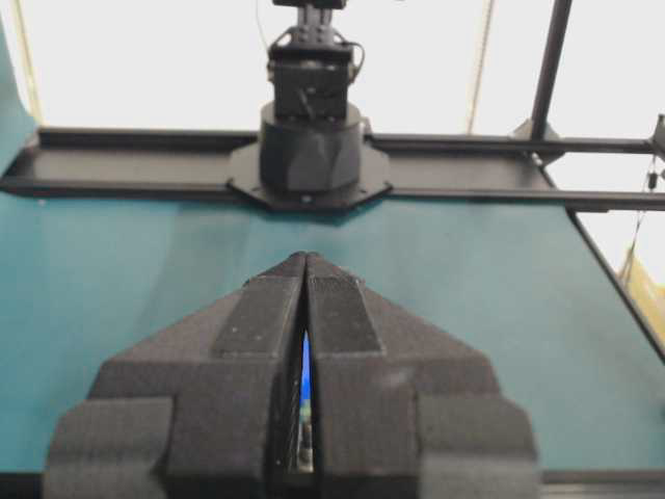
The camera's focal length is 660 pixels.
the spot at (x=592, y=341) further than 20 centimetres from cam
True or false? true
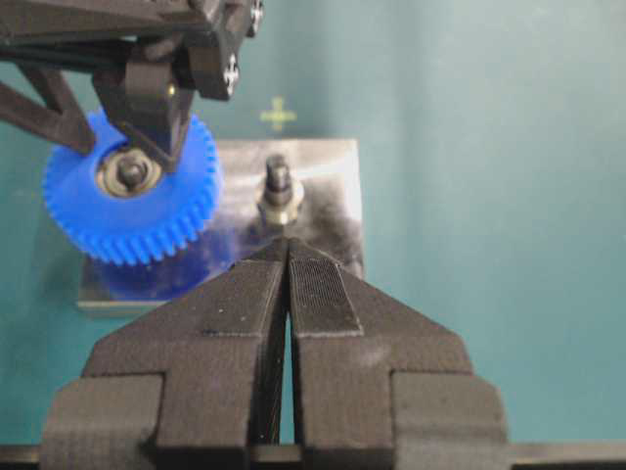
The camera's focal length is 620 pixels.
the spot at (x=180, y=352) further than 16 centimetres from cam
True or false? false
